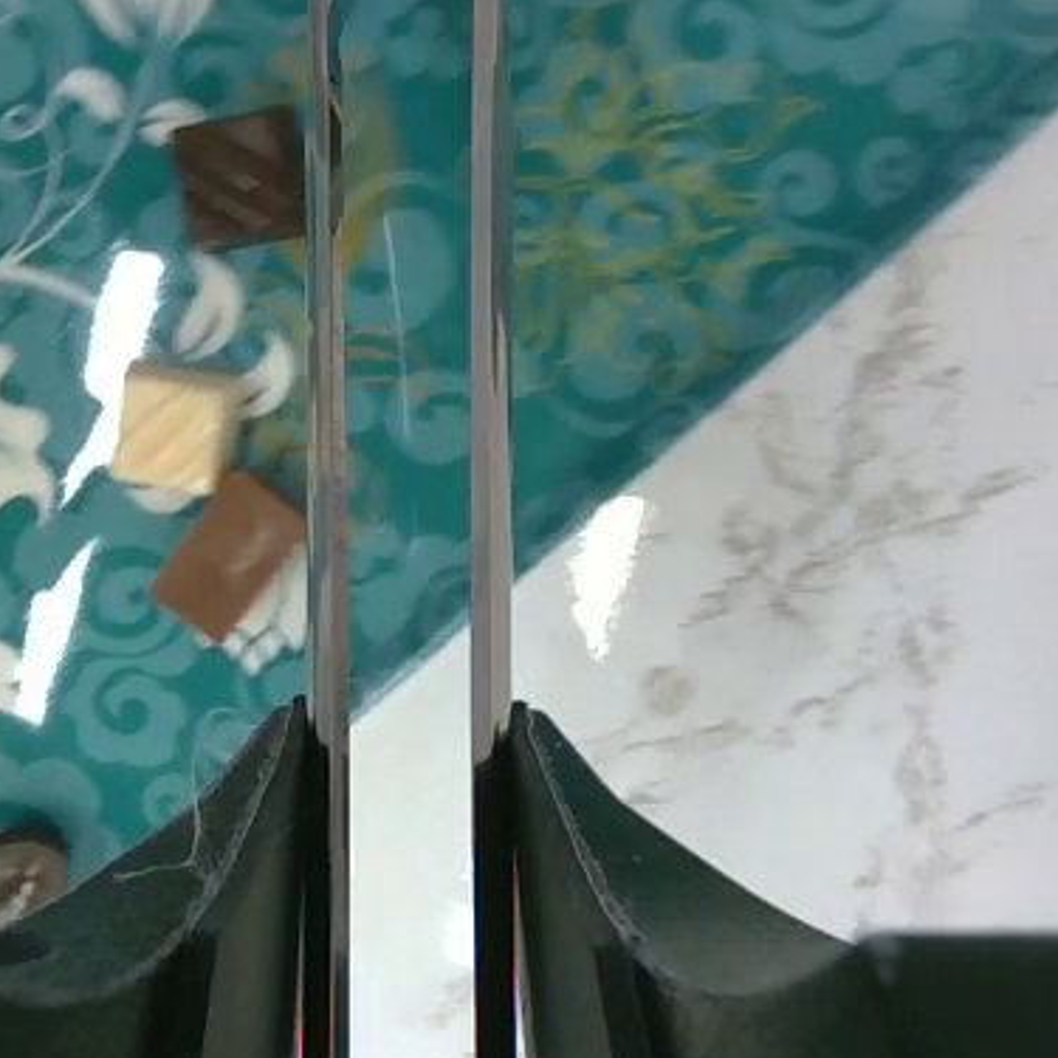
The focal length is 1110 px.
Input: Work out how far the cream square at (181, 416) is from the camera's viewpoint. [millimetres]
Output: The depth is 236mm.
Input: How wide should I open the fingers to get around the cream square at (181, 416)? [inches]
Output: I'd estimate 0.9in.
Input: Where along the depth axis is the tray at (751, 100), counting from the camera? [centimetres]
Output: Looks like 22.8cm.
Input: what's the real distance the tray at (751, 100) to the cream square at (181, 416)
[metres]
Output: roughly 0.137m
